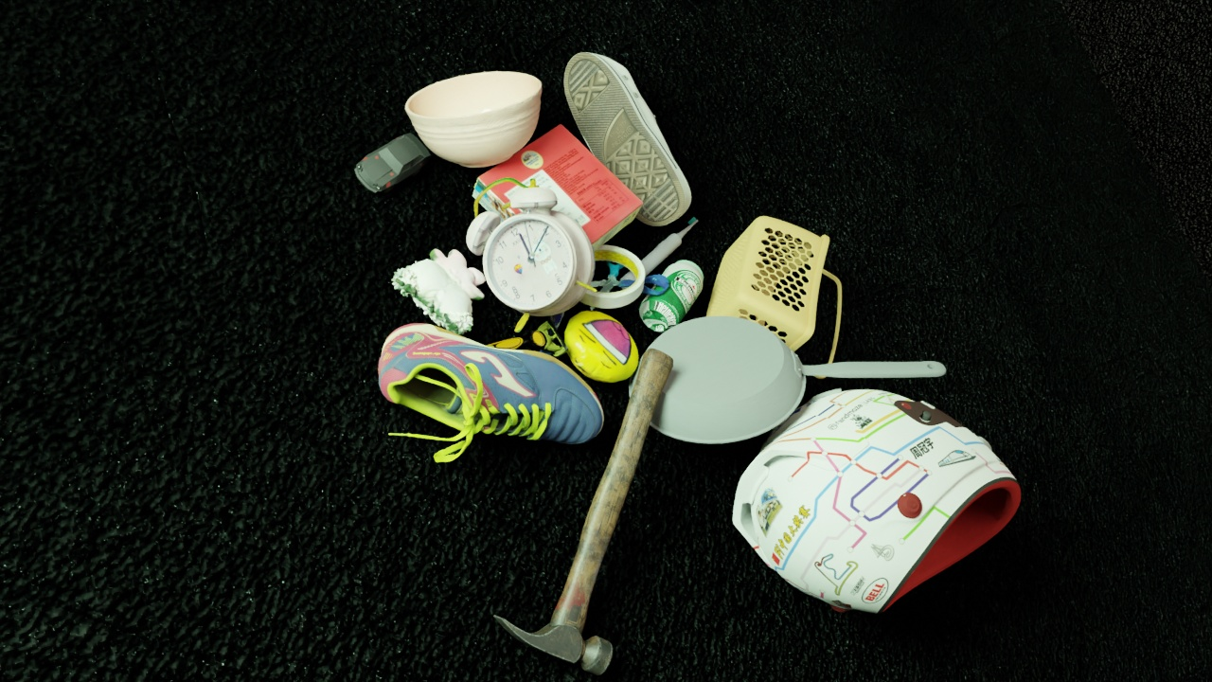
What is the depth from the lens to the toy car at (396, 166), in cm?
93.8
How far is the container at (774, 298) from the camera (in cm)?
113.5
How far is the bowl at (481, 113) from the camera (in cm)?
97.9
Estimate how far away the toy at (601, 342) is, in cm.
99.5
